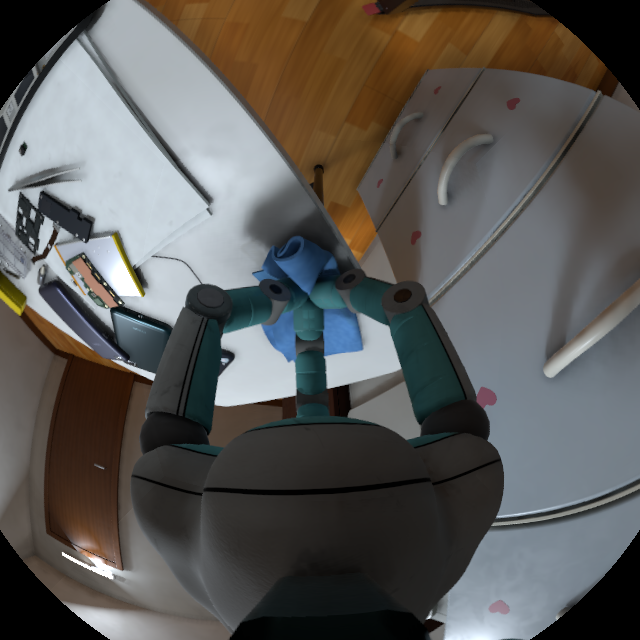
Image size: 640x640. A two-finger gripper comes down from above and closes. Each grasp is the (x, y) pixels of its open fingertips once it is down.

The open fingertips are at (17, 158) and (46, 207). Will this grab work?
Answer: No

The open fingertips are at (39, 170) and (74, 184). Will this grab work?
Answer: No

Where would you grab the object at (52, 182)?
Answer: [[37, 161], [45, 197]]

